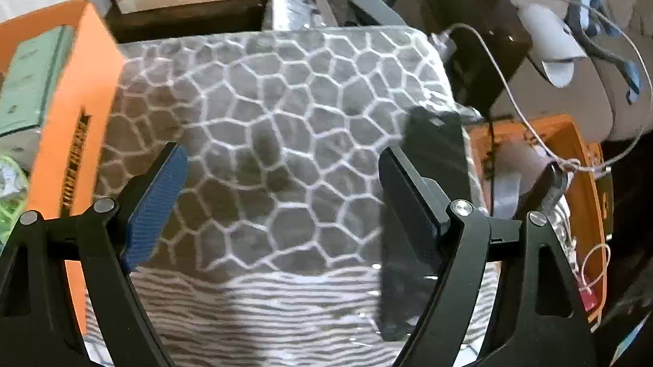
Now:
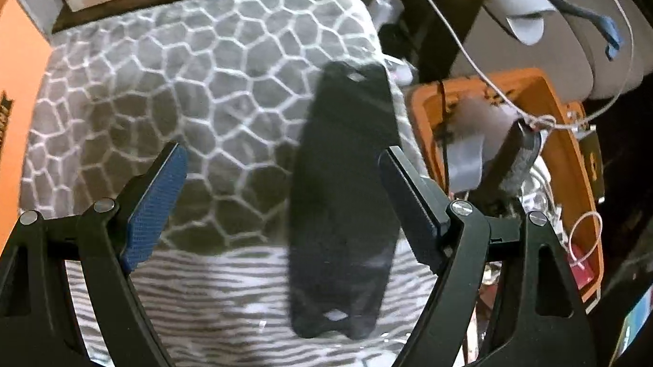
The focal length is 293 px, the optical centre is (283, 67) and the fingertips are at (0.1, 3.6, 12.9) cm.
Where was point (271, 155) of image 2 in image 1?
[368, 188]
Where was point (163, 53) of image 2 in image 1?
[258, 83]
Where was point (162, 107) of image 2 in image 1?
[262, 137]
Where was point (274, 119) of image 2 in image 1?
[370, 155]
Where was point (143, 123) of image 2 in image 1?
[244, 152]
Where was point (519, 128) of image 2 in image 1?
[552, 170]
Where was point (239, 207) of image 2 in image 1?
[340, 233]
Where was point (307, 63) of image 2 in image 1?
[395, 106]
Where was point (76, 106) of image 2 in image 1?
[160, 126]
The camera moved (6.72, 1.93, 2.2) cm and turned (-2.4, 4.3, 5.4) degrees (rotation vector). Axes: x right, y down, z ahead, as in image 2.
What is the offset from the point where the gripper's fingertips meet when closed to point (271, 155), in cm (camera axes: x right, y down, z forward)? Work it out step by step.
Match in image 1: (368, 188)
Lens distortion: too large to triangulate
Depth by eye ≈ 19.5 cm
Right of the camera ≈ -0.9 cm
Down from the camera ≈ 6.1 cm
From the fingertips = (right, down, depth) - fingertips = (-0.9, 6.1, 19.5) - (0.1, 3.6, 12.9) = (-1.0, 2.5, 6.6) cm
Between the fingers? no
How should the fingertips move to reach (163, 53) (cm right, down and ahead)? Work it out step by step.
Match in image 1: (258, 83)
Lens distortion: too large to triangulate
Depth by eye ≈ 25.3 cm
Right of the camera ≈ -11.0 cm
Down from the camera ≈ -1.3 cm
From the fingertips = (right, down, depth) - fingertips = (-11.0, -1.3, 25.3) - (0.1, 3.6, 12.9) = (-11.1, -4.9, 12.4) cm
Between the fingers? no
